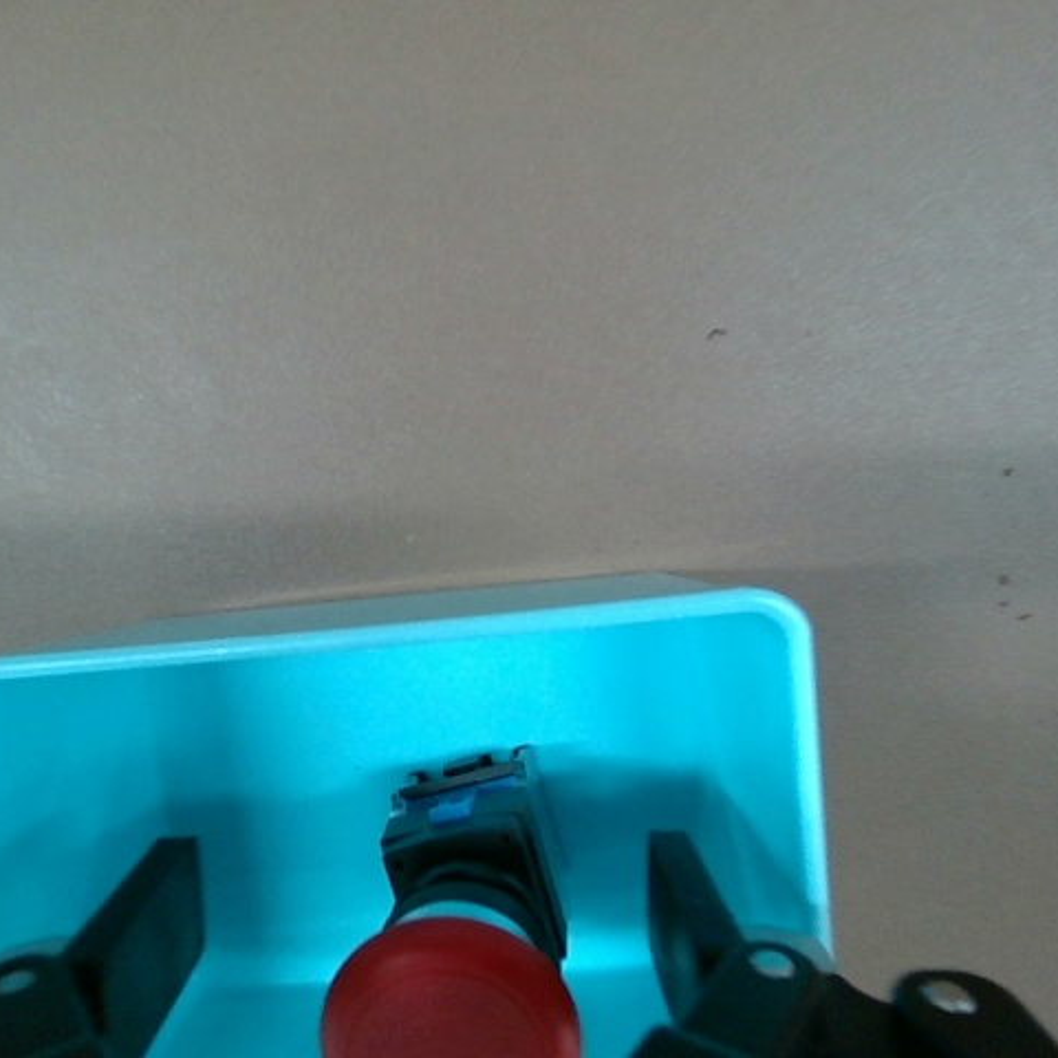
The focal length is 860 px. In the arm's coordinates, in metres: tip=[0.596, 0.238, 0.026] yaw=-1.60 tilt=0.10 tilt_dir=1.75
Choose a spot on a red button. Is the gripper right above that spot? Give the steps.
Red button: at (437, 986)
Where the gripper would land: (427, 861)
Error right in the picture ≈ 0.009 m
Error up in the picture ≈ 0.004 m
Picture right, in the arm's axes = (cos(yaw), sin(yaw)) = (cos(-1.60), sin(-1.60)) = (-0.029, -1.000)
Picture up, in the arm's axes = (-sin(yaw), cos(yaw)) = (1.000, -0.029)
Move = error right × picture right + error up × picture up = 0.009 × (-0.029, -1.000) + 0.004 × (1.000, -0.029) = (0.004, -0.009) m
Target = tip + move = (0.596, 0.238) + (0.004, -0.009) = (0.600, 0.229) m
Length of the move = √(0.004² + (-0.009)²) = 0.010 m
Lined up (within 0.02 m)? 0.010 < 0.02, so yes
